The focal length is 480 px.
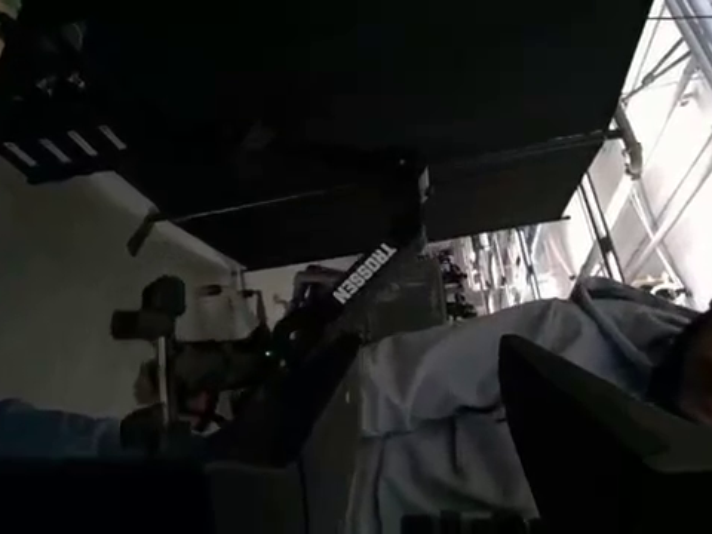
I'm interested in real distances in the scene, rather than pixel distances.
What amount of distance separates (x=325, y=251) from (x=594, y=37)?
5.282ft

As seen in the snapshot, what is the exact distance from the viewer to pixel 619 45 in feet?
3.800

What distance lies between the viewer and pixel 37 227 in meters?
1.397

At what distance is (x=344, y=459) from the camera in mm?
79

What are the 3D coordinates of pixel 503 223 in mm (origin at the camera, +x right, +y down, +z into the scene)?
(693, -205, 2216)

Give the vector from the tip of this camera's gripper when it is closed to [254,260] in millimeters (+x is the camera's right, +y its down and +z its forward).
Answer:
(-542, -54, 2431)

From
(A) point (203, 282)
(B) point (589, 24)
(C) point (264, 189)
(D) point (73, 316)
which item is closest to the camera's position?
(B) point (589, 24)

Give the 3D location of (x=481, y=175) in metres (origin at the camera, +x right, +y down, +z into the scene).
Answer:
(0.465, -0.338, 1.757)

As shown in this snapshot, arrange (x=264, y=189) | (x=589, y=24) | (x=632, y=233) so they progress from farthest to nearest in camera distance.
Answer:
(x=632, y=233) > (x=264, y=189) > (x=589, y=24)

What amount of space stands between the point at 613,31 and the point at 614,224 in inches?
109.76

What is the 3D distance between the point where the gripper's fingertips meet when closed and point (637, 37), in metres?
1.360

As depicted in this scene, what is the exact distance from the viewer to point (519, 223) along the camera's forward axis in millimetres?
2230

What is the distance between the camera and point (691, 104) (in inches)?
112.53

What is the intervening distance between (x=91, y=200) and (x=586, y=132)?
1.649 metres

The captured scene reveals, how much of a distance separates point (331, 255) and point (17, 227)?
142.9 centimetres

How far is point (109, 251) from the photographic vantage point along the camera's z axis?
1676 mm

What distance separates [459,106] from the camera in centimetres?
133.9

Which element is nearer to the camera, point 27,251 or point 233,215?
point 27,251

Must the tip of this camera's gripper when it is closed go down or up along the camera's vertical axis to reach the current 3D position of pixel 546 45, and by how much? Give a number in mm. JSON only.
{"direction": "up", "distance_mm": 560}

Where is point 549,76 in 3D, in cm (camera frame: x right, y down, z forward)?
(51.8, -51.0, 125.4)

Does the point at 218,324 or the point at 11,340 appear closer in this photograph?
the point at 11,340

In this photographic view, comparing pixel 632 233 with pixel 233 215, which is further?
pixel 632 233

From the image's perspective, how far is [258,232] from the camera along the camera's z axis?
7.300ft

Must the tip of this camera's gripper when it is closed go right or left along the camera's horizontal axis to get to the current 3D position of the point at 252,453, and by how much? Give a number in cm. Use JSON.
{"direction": "left", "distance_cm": 2.9}

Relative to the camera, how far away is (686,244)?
10.264 feet

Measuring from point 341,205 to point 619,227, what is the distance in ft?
8.437

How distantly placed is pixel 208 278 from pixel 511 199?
4.745 ft
